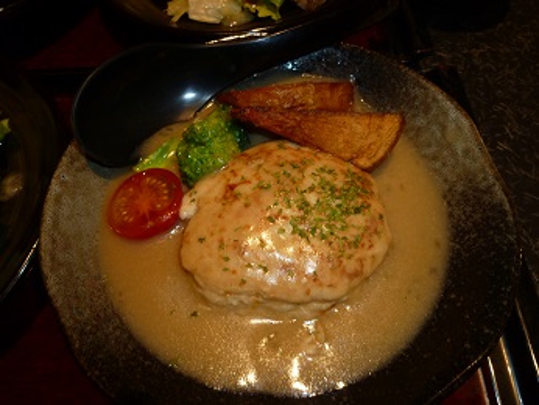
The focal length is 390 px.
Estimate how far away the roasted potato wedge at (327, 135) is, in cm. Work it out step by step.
Opposite edges: (232, 113), (403, 121)
Physical span: about 9.8 cm
Span in the image = sqrt((403 - 232)^2 + (121 - 113)^2) = 171 px
Distance from the camera = focal length * physical span / span in the image = 390 * 9.8 / 171 = 22.4 cm
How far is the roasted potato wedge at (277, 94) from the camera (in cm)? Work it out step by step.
Opposite edges: (218, 96), (354, 95)
Physical span: about 8.2 cm
Span in the image = sqrt((354 - 218)^2 + (96 - 95)^2) = 136 px
Distance from the camera = focal length * physical span / span in the image = 390 * 8.2 / 136 = 23.5 cm
